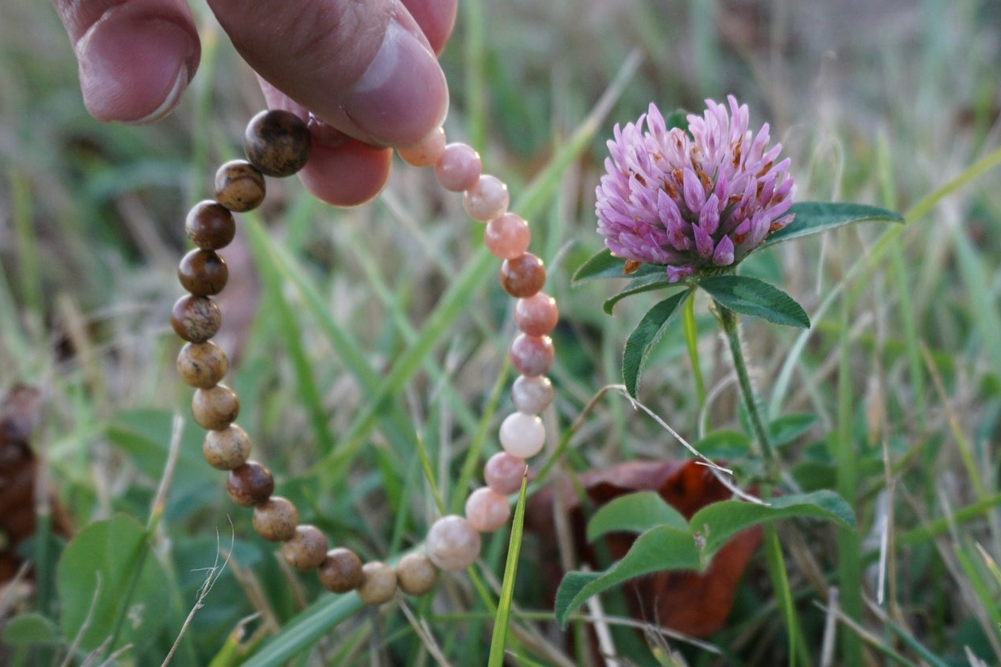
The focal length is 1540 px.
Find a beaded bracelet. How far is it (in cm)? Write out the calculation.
Position in the image: (223, 404)
Edges: (281, 110), (429, 587)
Size in pixels = sqrt((429 - 281)^2 + (587 - 110)^2) = 499 px
Physical size: about 7.0 cm
Distance = focal length * physical size / size in pixels = 1540 * 7.0 / 499 = 21.6 cm
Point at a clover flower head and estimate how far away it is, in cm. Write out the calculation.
Position in the image: (692, 190)
Edges: (597, 211), (788, 169)
Size in pixels = sqrt((788 - 597)^2 + (211 - 169)^2) = 196 px
Physical size: about 2.5 cm
Distance = focal length * physical size / size in pixels = 1540 * 2.5 / 196 = 19.6 cm
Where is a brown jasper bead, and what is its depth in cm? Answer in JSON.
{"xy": [277, 143], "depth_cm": 21.5}
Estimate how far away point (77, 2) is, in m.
0.234
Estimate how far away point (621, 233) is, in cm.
19.5
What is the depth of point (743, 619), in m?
0.235
